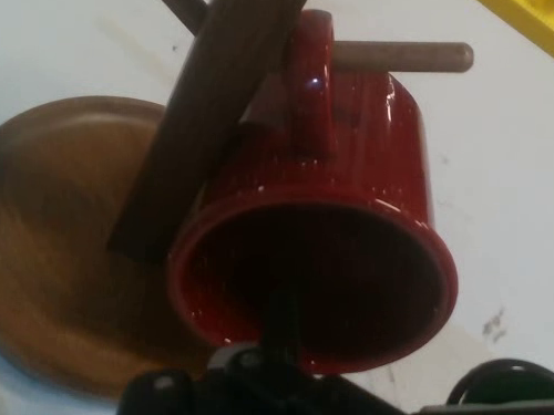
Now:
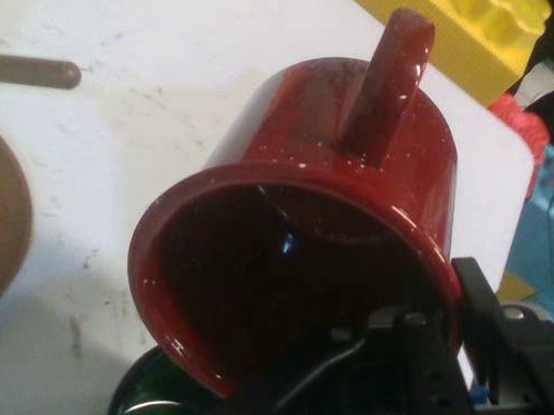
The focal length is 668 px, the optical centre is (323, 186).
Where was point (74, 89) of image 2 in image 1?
hidden
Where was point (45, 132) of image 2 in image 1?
hidden
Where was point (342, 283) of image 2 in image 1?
out of view
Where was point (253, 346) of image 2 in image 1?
out of view
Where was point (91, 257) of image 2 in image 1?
hidden
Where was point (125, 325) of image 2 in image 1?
hidden
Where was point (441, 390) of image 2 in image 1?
on the gripper
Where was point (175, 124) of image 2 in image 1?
hidden
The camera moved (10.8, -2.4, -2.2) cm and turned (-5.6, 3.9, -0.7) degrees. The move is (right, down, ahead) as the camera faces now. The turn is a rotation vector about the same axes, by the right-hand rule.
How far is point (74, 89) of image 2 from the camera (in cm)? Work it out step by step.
Same point in image 1: hidden, so can't triangulate
Depth ~ 42.2 cm
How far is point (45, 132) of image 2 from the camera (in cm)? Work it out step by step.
Same point in image 1: hidden, so can't triangulate
Depth ~ 39.7 cm
